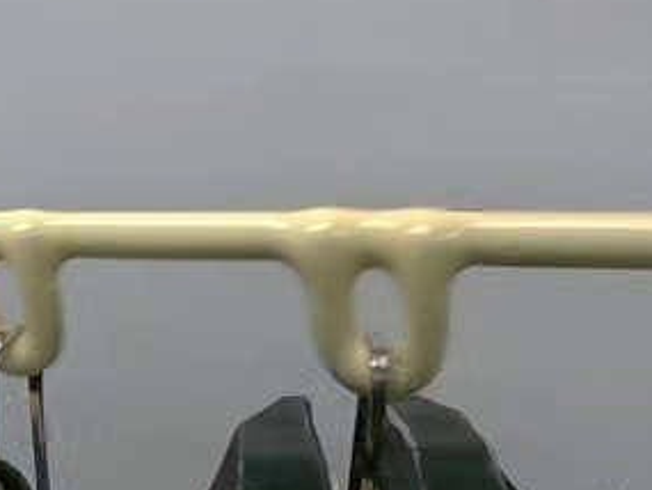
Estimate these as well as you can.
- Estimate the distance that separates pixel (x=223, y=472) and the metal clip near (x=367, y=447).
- 1.8 cm
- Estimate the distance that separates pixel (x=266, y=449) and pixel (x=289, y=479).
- 0.5 cm
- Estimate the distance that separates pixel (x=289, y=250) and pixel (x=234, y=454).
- 2.5 cm
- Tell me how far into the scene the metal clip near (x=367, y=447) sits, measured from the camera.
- 9.2 cm
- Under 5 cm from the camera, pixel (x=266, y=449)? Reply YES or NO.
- NO
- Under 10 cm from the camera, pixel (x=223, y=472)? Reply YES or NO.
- YES
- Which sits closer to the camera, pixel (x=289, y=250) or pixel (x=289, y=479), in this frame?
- pixel (x=289, y=479)
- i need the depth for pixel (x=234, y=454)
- 8.1 cm
